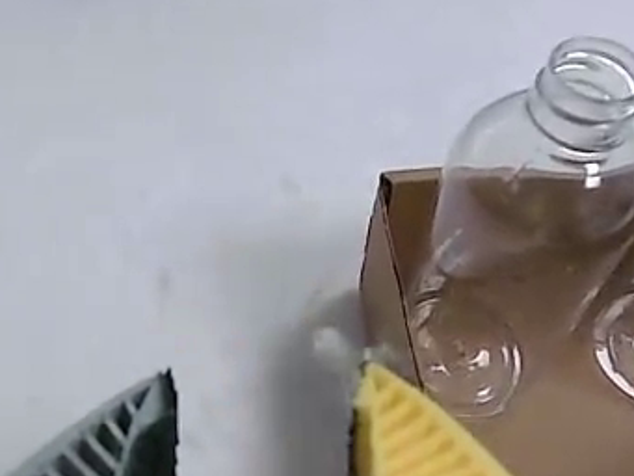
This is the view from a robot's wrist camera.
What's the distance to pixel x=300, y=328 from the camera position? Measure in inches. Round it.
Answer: 10in
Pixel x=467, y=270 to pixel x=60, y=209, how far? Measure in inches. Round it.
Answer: 6in
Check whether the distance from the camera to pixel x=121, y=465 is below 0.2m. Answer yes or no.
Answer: Yes
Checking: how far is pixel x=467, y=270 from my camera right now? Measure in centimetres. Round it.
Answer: 20cm
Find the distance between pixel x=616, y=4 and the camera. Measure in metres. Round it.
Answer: 0.37m
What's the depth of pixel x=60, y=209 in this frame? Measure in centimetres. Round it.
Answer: 28cm
